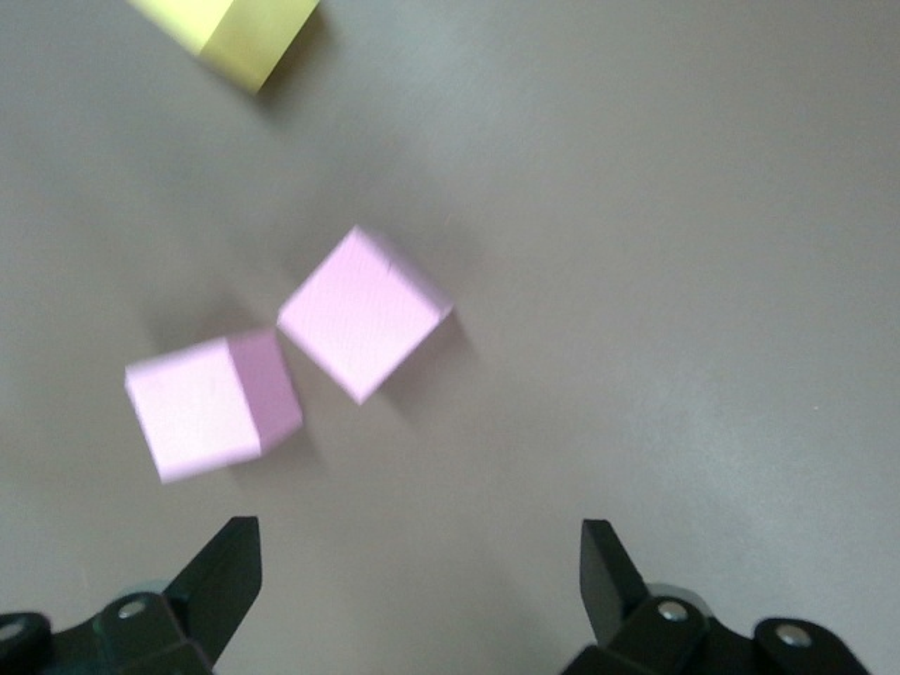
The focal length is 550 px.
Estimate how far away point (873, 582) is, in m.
0.319
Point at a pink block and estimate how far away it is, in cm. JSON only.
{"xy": [367, 308], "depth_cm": 26.9}
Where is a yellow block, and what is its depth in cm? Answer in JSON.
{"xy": [242, 35], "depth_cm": 28.1}
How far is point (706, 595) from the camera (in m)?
0.332
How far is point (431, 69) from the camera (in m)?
0.310
